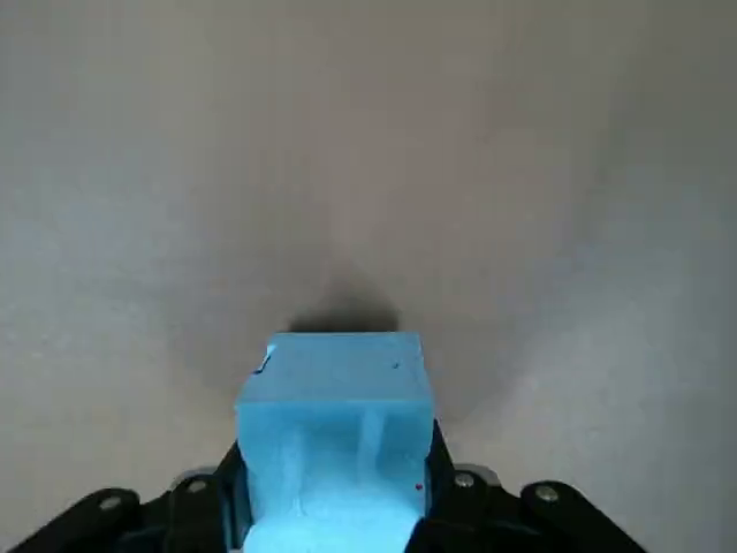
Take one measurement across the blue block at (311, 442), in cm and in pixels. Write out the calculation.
Real span ≈ 5.4 cm
Opposite edges: (238, 442), (430, 442)
Span in pixels = 430 − 238 = 192 px
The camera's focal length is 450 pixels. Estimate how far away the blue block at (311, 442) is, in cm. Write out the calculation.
Distance from the camera = focal length × real span ÷ span in pixels = 450 × 5.4 ÷ 192 = 12.7 cm
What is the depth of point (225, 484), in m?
0.112
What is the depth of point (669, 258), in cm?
19.1
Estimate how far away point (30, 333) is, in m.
0.187
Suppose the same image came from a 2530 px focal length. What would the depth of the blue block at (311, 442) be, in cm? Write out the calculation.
Distance from the camera = focal length × real span ÷ span in pixels = 2530 × 5.4 ÷ 192 = 71.2 cm
